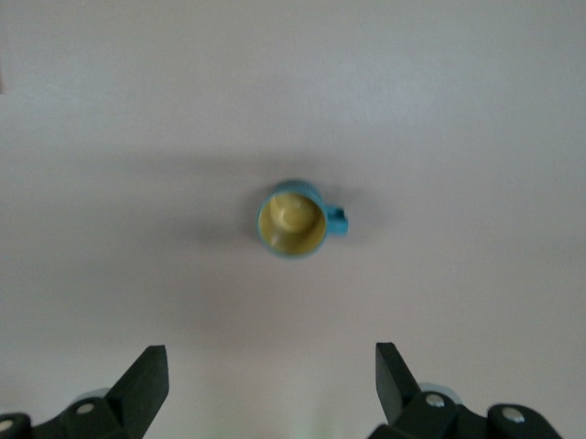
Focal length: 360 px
the cup sideways correction (centimetres; positive means right) = +1.5
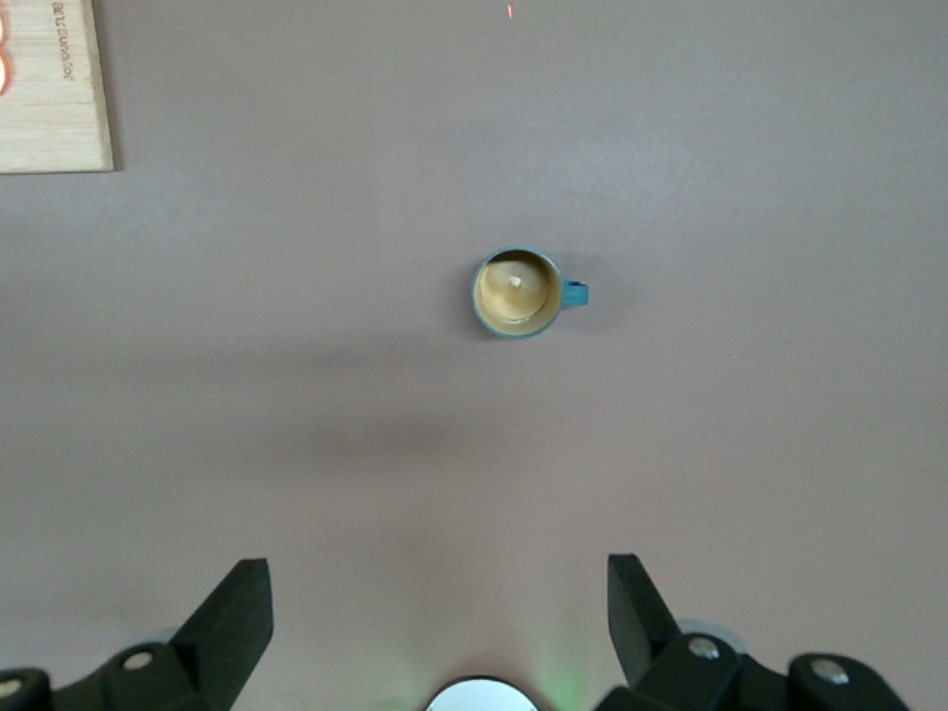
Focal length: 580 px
the cup at pixel 522,292 sideways correction (centimetres; use signs: + is right) = +6.0
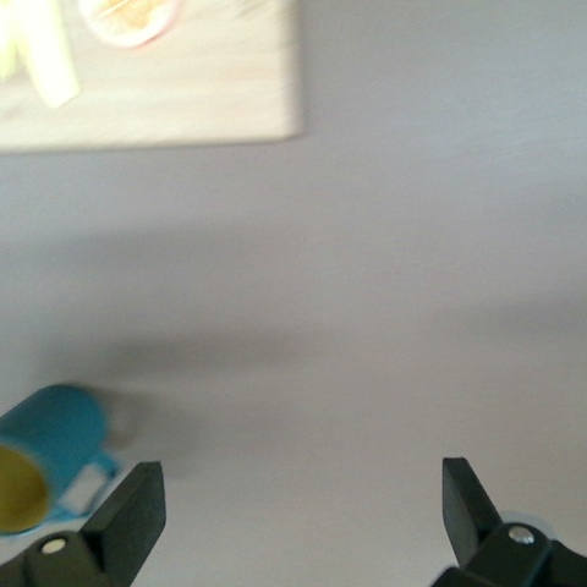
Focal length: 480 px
the cup sideways correction (centimetres; count right as positive) = -25.1
